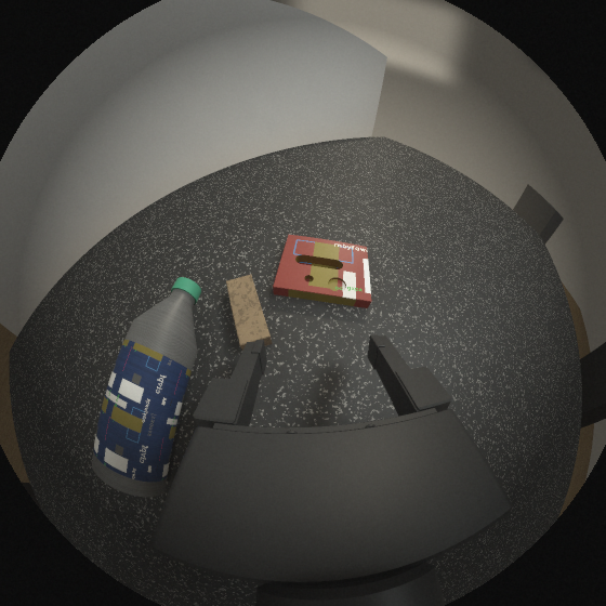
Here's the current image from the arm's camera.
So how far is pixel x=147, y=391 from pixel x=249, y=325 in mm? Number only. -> 108
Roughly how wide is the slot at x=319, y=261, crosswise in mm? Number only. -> 16
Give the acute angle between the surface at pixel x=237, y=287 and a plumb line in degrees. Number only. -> 90
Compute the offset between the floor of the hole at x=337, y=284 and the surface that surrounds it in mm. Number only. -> 3
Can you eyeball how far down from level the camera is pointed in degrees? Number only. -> 57
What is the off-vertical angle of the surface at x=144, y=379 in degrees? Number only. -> 59
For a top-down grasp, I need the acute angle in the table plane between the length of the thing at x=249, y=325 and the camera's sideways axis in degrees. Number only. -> 69
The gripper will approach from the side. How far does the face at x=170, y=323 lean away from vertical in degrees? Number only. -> 45
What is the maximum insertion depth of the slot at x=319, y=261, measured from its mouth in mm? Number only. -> 13
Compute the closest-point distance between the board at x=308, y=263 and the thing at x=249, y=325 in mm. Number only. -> 19
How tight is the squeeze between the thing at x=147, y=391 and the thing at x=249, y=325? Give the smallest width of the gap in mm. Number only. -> 28
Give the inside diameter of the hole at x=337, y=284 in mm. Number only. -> 21
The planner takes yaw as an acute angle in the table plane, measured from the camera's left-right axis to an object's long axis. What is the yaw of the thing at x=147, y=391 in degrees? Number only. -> 82
